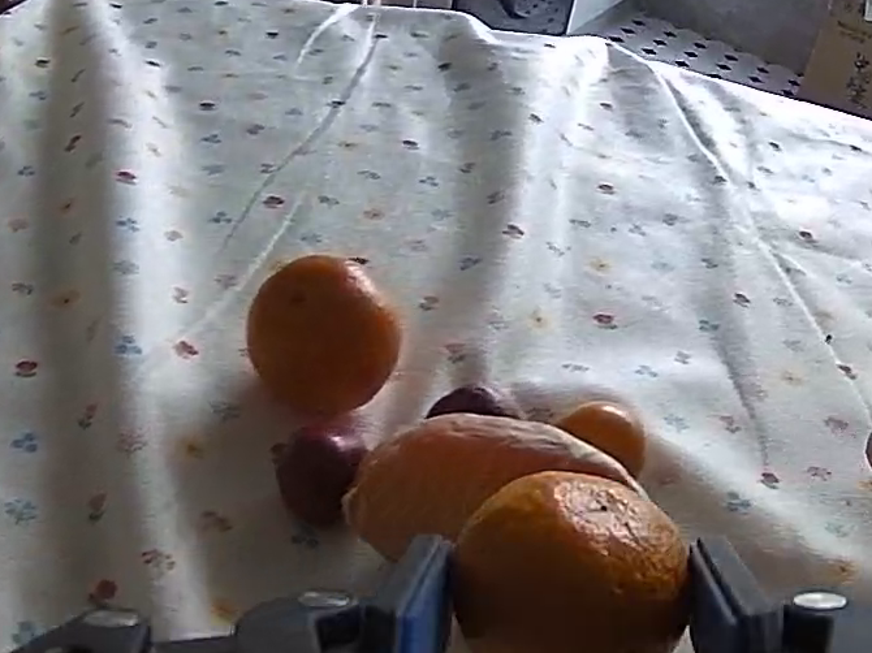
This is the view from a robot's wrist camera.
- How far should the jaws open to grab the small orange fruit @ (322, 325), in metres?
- 0.040 m.
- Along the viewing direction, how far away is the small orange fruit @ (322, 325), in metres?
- 0.245 m.
